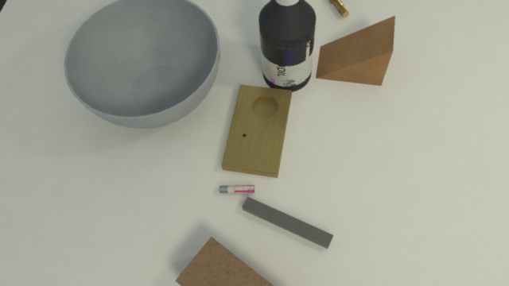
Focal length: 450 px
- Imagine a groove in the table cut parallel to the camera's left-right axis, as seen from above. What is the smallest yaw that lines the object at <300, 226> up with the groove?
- 26 degrees.
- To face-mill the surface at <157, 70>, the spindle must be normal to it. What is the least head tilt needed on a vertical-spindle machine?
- 0 degrees.
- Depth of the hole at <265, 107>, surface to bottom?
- 0.7 cm.
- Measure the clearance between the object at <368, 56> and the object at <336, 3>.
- 5.4 cm.
